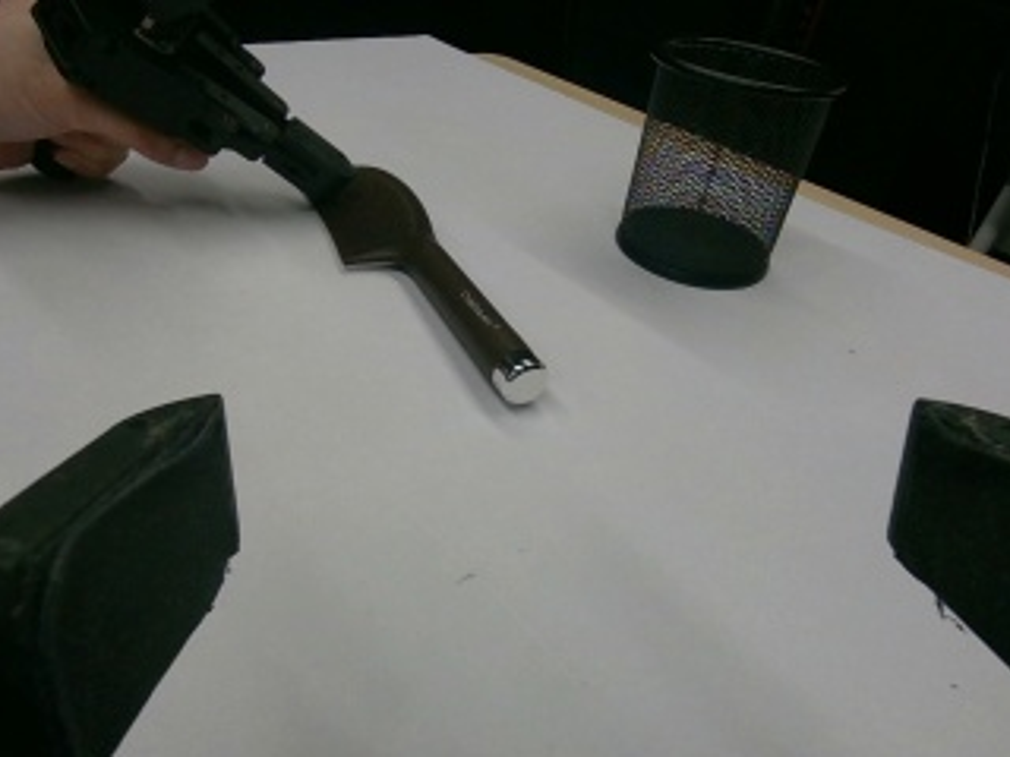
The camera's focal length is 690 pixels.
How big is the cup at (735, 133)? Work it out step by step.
Real size ≈ 12.1 cm
Edge pixels: (704, 284), (753, 46)
Size in pixels = sqrt((753 - 704)^2 + (284 - 46)^2) = 243 px
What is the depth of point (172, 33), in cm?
29.0
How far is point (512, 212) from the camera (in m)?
0.385
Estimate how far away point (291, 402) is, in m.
0.240
